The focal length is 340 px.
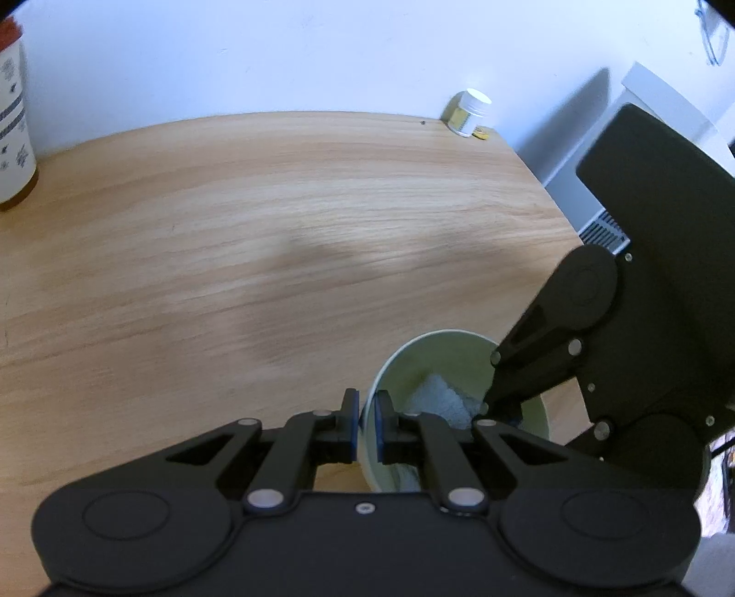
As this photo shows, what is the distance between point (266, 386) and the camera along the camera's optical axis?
0.668ft

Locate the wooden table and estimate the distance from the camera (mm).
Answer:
(257, 229), 257 mm

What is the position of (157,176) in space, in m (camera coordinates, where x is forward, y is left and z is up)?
(0.250, 0.187, 0.119)

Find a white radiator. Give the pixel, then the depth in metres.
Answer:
(602,233), 0.511 metres

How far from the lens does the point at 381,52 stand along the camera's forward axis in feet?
1.033

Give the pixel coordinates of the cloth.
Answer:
[437, 400]

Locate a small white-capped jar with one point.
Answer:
[468, 112]

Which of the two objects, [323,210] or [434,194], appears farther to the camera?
[434,194]

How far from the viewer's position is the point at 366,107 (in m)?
0.389

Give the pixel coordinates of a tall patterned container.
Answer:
(13, 128)

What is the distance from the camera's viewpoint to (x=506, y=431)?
0.273 feet

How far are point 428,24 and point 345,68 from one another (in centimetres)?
11.4

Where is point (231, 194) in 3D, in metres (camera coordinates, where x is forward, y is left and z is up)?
(0.265, 0.114, 0.097)

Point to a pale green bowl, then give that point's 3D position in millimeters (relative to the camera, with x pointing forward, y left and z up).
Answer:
[455,353], at (177, -47, -23)

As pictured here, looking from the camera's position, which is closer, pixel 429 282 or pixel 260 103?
pixel 429 282

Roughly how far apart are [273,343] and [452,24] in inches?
15.93

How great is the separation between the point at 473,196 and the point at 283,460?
0.376m

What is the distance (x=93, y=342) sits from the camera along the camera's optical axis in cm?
17.3

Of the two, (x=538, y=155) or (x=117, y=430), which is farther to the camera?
(x=538, y=155)

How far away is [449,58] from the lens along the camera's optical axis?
1.135 ft

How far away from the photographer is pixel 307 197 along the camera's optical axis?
0.290m

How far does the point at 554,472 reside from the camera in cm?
6.0

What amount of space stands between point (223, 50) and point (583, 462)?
15.28 inches
